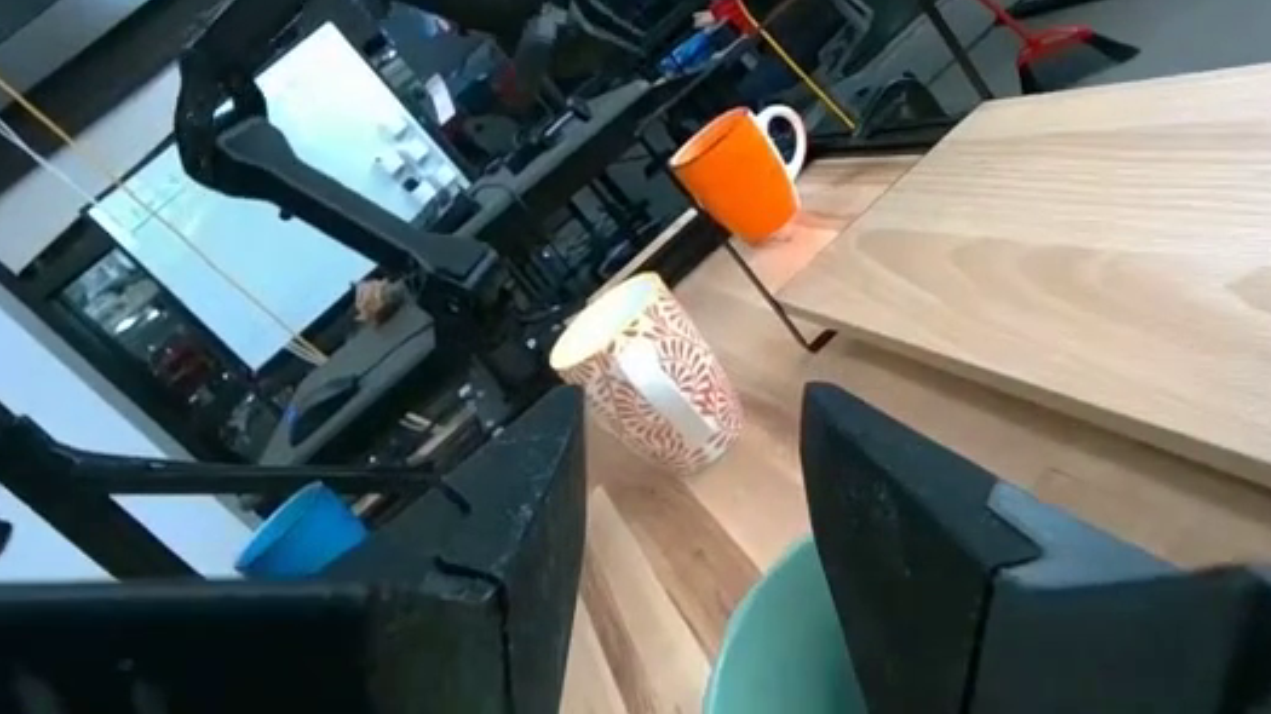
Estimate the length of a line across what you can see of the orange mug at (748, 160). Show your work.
Real span ≈ 11.2 cm
Opposite edges: (713, 121), (795, 213)
Span in pixels = √((795 - 713)² + (213 - 121)²) = 123 px
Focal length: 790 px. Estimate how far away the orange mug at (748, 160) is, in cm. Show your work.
Depth = focal length · real span / span in pixels = 790 · 11.2 / 123 = 71.9 cm
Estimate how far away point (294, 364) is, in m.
3.461
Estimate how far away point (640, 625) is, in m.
0.402
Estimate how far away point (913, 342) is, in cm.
35.9
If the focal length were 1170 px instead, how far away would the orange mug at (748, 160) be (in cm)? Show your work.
Depth = focal length · real span / span in pixels = 1170 · 11.2 / 123 = 106.5 cm
